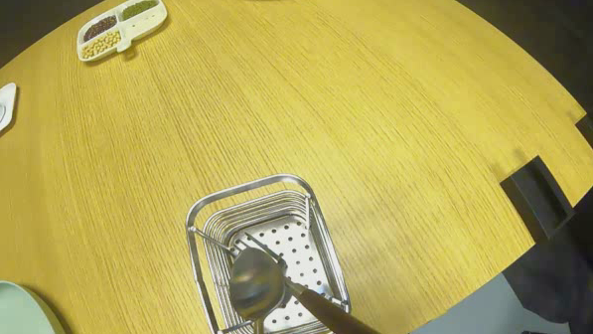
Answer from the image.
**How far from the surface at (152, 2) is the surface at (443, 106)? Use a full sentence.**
A straight line from the surface at (443, 106) to the surface at (152, 2) would be 509 millimetres long.

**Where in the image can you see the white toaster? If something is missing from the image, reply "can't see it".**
can't see it

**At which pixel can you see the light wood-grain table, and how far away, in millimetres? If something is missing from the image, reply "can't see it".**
(372, 105), 319 millimetres

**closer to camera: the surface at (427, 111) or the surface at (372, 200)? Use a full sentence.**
Of the surface at (427, 111) and the surface at (372, 200), nearest the camera position is the surface at (372, 200).

